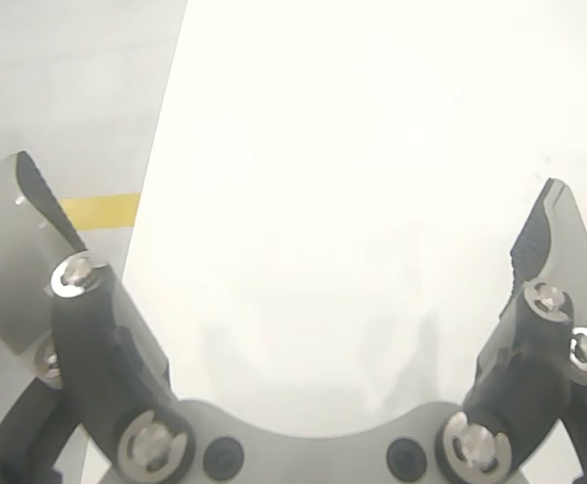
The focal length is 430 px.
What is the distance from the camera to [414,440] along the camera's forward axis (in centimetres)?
6.7

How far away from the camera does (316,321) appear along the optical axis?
275 millimetres

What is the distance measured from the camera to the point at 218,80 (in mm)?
399

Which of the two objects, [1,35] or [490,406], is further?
[1,35]

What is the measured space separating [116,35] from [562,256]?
1.916 m

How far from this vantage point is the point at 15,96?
5.330 ft

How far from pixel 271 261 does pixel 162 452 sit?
9.24 inches

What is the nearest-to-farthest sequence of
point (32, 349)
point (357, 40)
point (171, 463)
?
point (171, 463) → point (32, 349) → point (357, 40)

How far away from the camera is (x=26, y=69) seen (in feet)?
5.509

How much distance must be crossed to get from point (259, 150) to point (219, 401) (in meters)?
0.183

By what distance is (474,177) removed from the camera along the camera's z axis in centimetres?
29.3

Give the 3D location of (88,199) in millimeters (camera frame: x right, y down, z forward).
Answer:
(-627, -129, 1347)

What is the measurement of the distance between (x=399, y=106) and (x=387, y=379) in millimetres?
206

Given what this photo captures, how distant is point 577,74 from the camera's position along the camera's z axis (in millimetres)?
313

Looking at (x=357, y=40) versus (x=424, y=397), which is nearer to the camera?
(x=424, y=397)

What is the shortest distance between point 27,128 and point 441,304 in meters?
1.708

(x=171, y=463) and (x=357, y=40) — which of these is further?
(x=357, y=40)

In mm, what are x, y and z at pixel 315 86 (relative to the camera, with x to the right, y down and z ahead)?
(19, -138, 368)

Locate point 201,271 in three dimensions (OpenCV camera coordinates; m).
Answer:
(-0.063, 0.020, 0.308)

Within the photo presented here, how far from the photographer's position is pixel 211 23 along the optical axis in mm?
439

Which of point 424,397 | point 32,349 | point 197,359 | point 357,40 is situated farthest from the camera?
point 357,40

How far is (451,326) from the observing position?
10.06 inches

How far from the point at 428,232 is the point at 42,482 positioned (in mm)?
245
